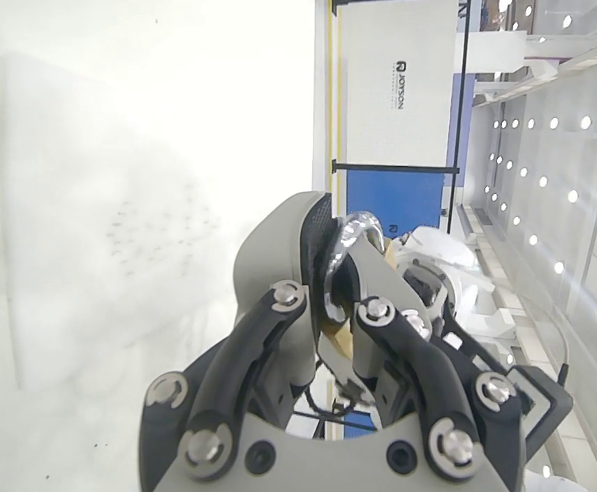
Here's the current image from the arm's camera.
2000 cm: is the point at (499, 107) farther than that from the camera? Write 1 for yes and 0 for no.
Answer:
0
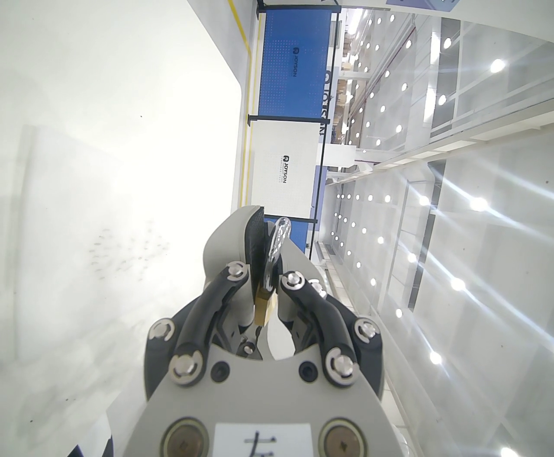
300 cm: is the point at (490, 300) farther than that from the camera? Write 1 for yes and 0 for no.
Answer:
1
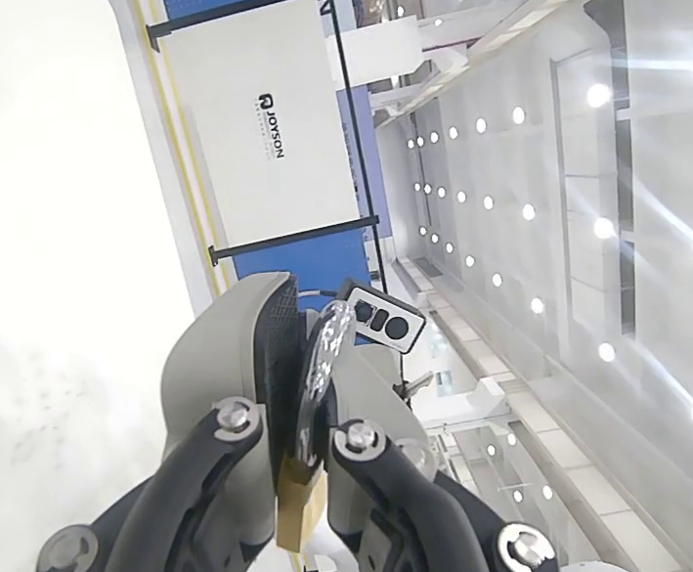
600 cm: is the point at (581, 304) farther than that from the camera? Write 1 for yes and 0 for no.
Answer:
1
